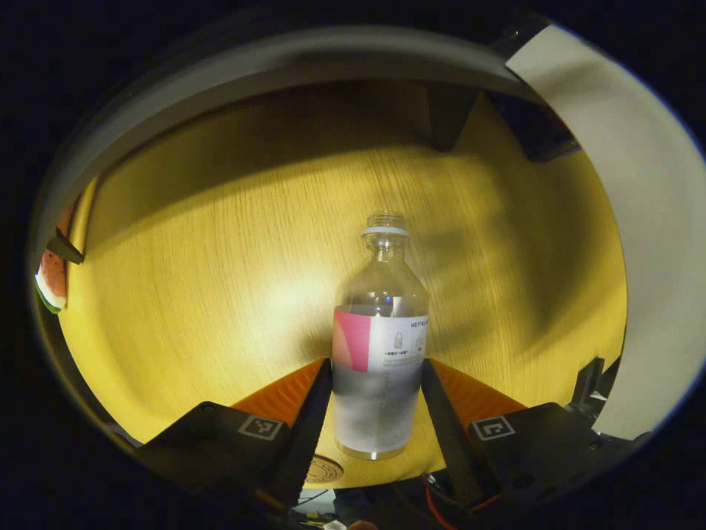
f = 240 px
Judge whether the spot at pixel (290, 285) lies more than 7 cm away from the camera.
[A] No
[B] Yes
B
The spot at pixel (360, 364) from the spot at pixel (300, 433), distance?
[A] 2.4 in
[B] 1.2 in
A
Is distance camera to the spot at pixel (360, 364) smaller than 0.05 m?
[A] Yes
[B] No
B
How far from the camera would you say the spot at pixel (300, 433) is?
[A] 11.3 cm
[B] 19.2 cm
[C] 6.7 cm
C
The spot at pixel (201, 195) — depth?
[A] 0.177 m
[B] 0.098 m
A
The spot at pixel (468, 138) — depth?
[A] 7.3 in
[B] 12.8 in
A
